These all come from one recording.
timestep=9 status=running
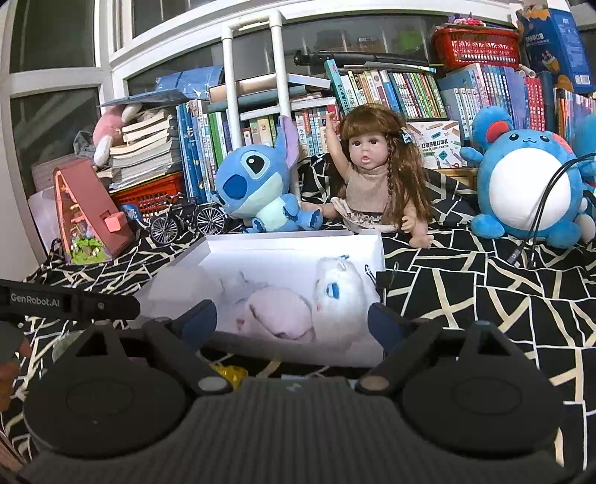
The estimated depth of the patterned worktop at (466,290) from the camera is two hundred eighty-three millimetres.
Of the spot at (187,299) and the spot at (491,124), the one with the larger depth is the spot at (491,124).
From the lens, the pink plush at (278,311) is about two hundred fifty-four millimetres away.
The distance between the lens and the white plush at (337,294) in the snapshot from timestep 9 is two hundred twenty-eight millimetres.
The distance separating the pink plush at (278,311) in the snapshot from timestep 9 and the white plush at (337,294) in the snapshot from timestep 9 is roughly sixty-two millimetres.
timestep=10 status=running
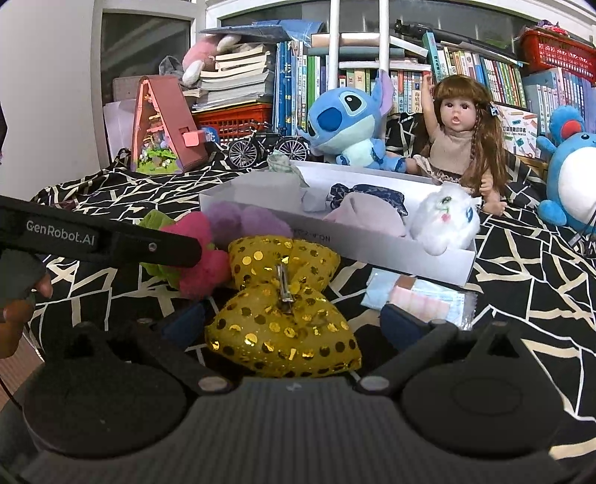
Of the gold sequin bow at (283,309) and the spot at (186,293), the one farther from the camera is the spot at (186,293).
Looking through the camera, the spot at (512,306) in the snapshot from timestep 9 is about two hundred thirty-six millimetres away.
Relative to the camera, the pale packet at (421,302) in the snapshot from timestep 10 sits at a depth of one hundred sixty-seven millimetres.
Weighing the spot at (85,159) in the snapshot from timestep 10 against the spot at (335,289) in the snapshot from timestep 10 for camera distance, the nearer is the spot at (335,289) in the snapshot from timestep 10.
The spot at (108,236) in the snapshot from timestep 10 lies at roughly one hundred thirteen millimetres from the camera.
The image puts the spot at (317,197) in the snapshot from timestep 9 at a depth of five hundred sixty-four millimetres.
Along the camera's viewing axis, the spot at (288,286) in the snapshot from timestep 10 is one hundred seventy millimetres out.
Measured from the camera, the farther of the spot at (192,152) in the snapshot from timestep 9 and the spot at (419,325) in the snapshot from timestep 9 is the spot at (192,152) in the snapshot from timestep 9.
